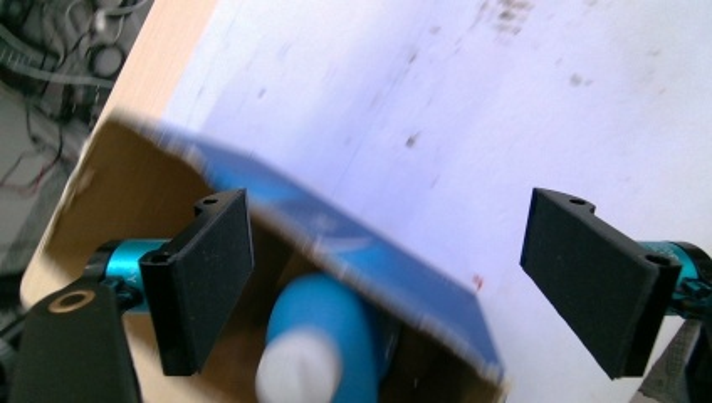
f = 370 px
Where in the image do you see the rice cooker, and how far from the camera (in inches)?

This image doesn't seem to have a rice cooker in it.

Locate the bottle with one point.

<324, 328>

